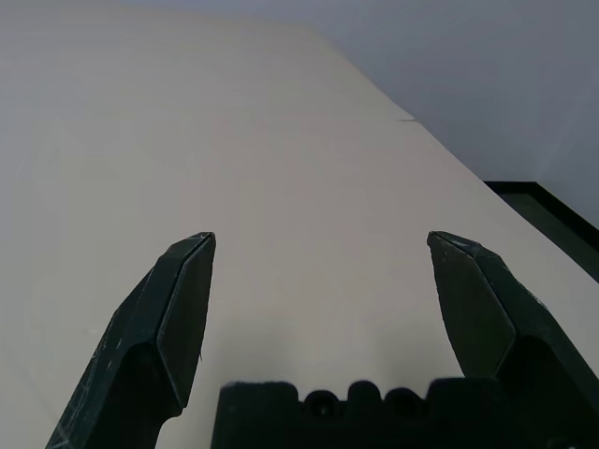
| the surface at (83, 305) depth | 18.0cm |
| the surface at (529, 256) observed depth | 26.4cm |
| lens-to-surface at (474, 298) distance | 9.1cm |
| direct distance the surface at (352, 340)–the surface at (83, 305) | 13.5cm |
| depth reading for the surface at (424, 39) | 91.9cm |
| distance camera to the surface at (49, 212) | 23.3cm |
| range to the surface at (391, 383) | 16.7cm |
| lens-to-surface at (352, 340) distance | 18.4cm |
